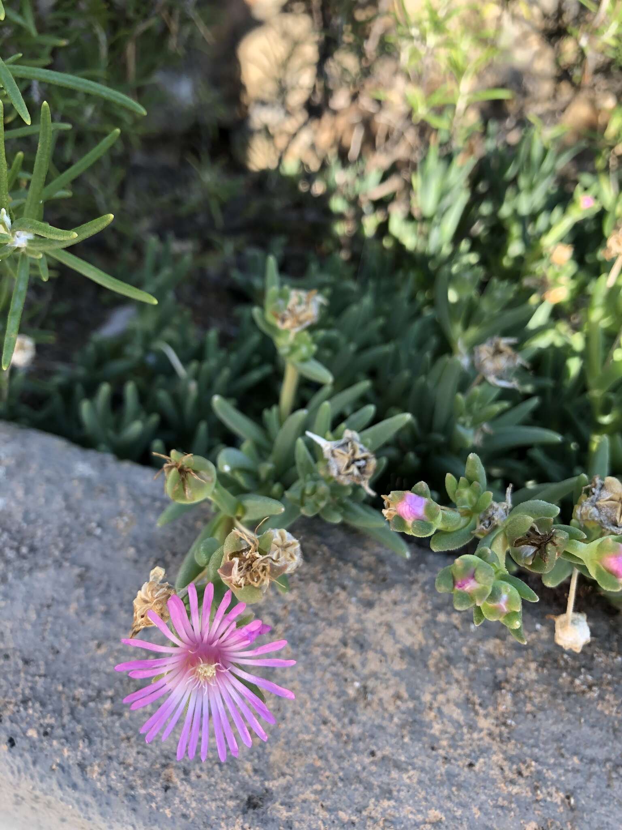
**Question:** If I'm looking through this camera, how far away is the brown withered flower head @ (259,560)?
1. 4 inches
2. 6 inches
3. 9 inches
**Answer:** 3. 9 inches

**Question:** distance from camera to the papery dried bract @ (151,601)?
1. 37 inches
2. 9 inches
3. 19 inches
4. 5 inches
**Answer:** 2. 9 inches

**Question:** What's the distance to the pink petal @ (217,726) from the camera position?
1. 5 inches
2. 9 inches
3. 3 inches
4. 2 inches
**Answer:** 2. 9 inches

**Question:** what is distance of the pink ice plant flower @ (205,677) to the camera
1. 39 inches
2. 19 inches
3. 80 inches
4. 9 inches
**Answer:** 4. 9 inches

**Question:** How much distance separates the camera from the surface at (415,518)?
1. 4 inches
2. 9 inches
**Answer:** 2. 9 inches

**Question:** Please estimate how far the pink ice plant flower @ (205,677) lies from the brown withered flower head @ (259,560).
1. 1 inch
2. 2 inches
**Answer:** 1. 1 inch

